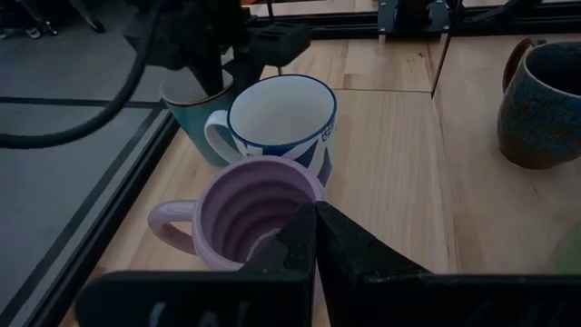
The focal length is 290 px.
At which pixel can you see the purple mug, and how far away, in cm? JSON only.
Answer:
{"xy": [245, 213], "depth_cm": 22.1}

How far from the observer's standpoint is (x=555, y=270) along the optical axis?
0.258m

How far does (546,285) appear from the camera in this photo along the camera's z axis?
0.115 ft

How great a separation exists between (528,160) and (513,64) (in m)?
0.123

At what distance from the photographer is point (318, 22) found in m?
0.609

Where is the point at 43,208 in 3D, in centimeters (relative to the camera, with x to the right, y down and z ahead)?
(-133.6, 22.5, 155.5)

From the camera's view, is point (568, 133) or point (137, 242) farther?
point (137, 242)

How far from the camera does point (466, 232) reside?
0.301 m

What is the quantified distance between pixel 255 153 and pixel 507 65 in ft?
1.194

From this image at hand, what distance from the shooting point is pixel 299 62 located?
54.3 centimetres

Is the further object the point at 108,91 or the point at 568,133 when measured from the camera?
the point at 108,91

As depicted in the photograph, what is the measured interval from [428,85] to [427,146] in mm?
181

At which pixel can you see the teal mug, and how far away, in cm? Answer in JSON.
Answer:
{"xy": [185, 114], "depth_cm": 28.2}

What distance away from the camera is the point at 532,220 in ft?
0.985

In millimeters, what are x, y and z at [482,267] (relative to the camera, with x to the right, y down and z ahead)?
(181, 96, 277)

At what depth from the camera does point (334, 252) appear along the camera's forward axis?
78 mm

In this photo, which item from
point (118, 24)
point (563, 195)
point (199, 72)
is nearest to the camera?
point (199, 72)

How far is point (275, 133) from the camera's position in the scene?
0.210 metres

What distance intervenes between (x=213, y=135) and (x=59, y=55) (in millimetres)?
3479
